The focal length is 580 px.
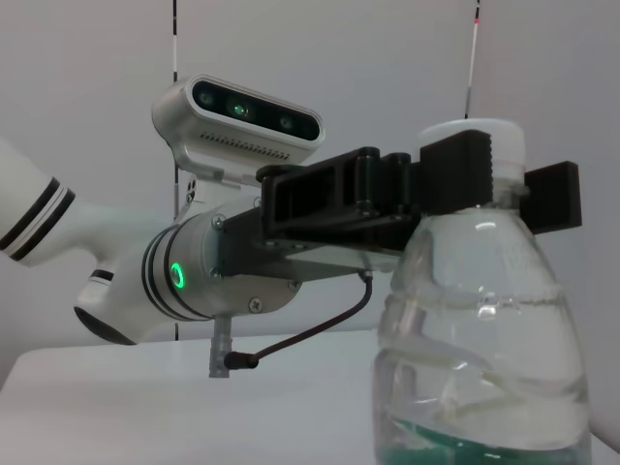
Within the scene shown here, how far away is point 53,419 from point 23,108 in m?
0.366

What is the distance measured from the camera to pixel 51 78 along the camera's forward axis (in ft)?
2.315

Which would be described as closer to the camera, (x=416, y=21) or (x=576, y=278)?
(x=576, y=278)

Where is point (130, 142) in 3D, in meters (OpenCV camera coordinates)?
(-0.234, -0.115, 0.742)

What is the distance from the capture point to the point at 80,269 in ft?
2.499

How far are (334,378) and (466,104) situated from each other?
422mm

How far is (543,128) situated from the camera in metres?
0.695

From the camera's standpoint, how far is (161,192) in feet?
2.509

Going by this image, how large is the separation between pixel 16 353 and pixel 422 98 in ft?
2.080

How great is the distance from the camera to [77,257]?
2.484 feet

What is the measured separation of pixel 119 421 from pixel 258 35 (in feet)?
1.583

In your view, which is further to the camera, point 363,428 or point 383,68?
point 383,68

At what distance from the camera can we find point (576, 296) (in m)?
0.651

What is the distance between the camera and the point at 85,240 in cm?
36.1

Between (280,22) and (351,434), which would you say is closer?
(351,434)

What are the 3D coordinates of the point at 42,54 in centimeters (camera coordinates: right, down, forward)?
(-32.3, -21.1, 69.8)

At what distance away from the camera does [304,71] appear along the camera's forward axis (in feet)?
2.528
